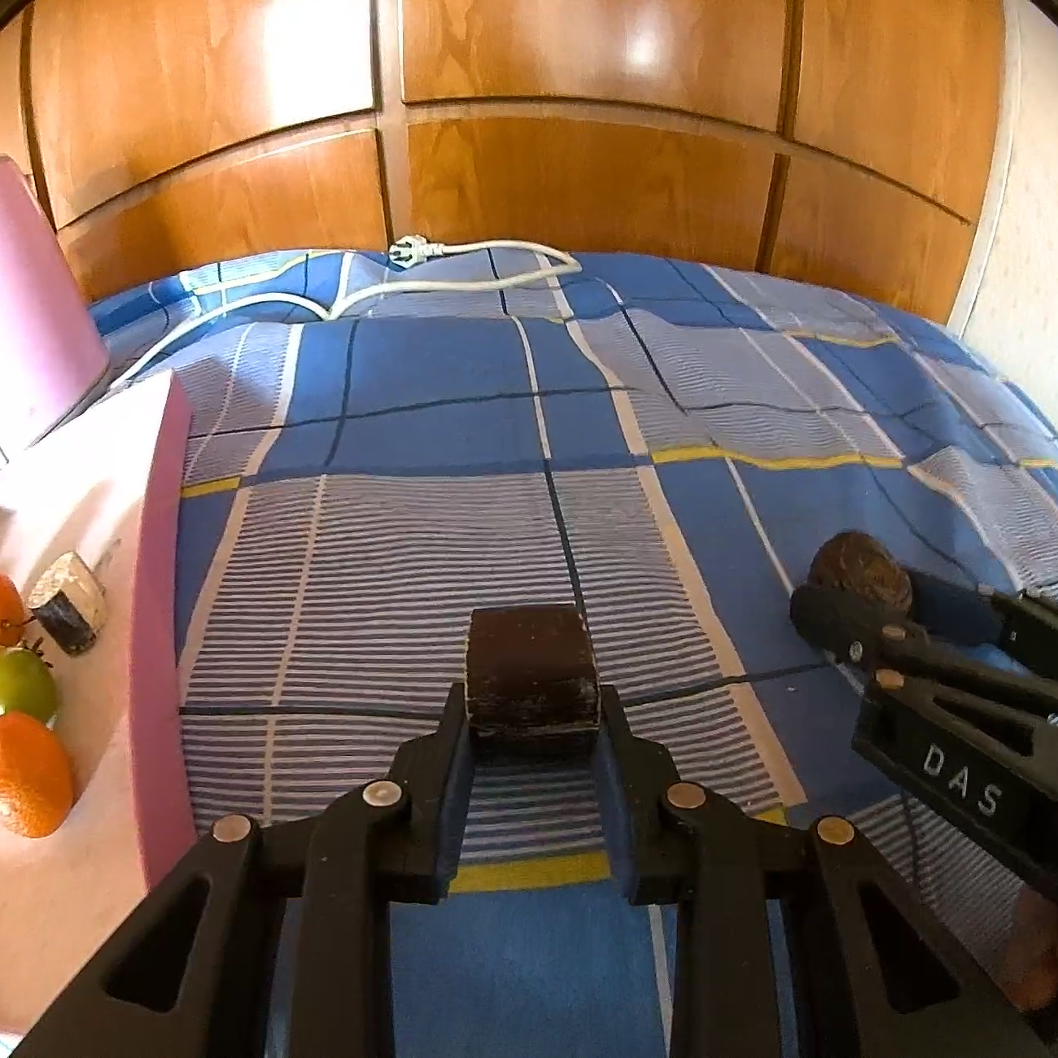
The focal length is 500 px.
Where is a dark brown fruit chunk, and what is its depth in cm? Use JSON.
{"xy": [531, 680], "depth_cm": 10.0}
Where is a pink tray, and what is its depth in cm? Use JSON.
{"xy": [161, 530], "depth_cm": 14.9}
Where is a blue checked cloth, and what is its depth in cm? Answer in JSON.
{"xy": [454, 391], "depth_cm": 23.4}
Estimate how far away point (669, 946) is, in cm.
8.9
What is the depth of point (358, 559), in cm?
16.6
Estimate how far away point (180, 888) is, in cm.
4.8
